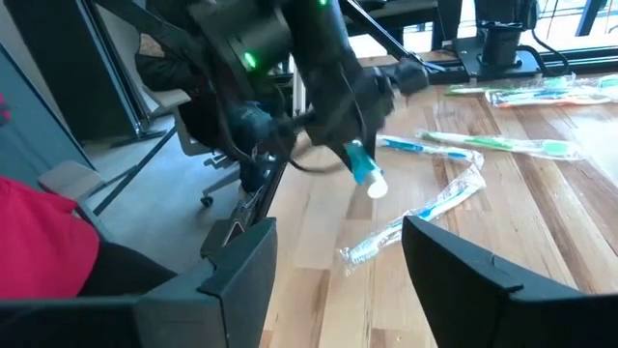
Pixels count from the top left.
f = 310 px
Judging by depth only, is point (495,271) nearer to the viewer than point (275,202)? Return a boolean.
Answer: true
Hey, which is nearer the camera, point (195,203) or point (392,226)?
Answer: point (392,226)
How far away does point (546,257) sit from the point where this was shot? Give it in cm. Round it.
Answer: 29 centimetres
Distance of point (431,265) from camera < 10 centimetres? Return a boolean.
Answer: true
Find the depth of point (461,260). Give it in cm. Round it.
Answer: 7 centimetres
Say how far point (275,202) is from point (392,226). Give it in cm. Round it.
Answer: 15 centimetres
